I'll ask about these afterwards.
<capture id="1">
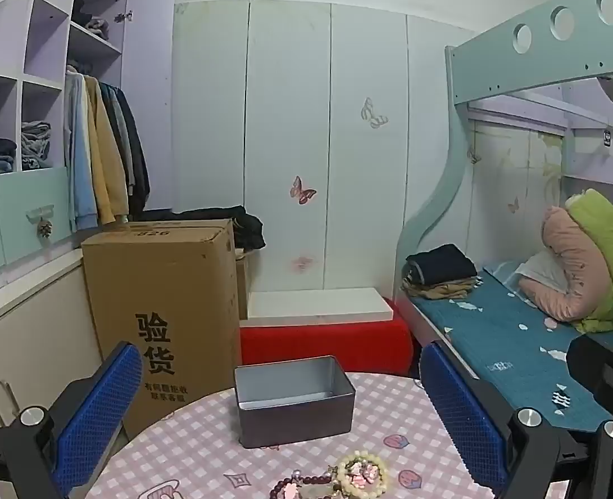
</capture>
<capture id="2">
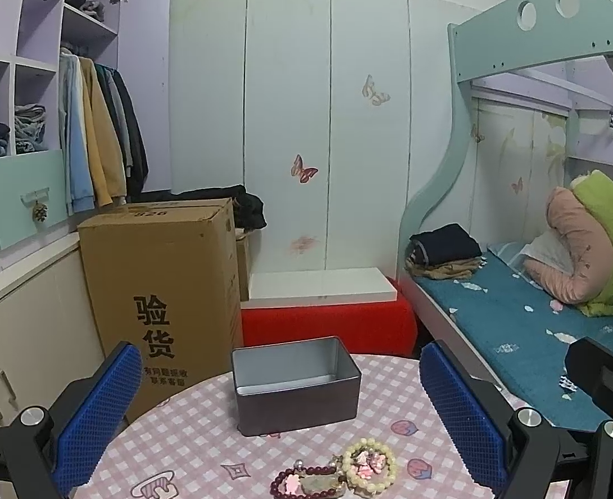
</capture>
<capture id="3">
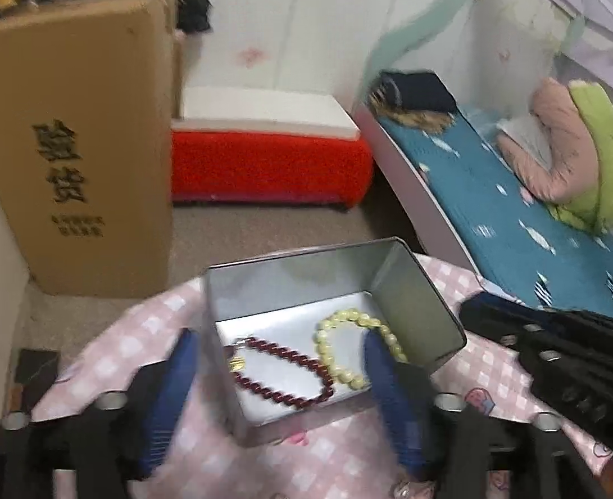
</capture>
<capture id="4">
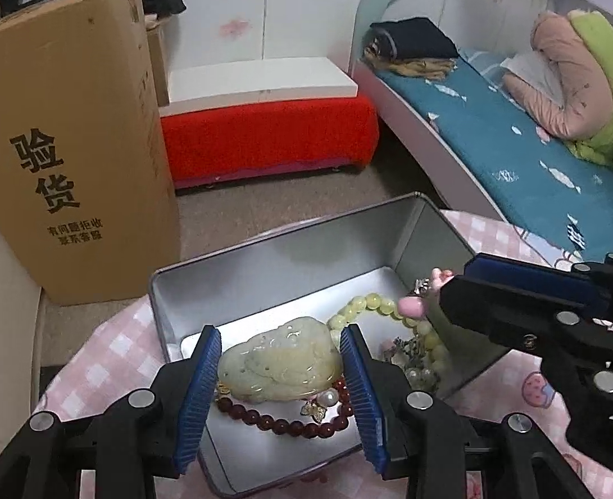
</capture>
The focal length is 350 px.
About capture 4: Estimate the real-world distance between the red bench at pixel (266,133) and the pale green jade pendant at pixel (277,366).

roughly 3.6 feet

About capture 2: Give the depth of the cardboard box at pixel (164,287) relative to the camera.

Its depth is about 3.1 feet.

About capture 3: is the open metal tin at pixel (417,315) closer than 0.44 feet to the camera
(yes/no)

No.

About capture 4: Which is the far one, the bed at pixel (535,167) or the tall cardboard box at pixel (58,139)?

The bed is the farther one.

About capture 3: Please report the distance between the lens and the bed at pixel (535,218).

That's 3.6 feet.

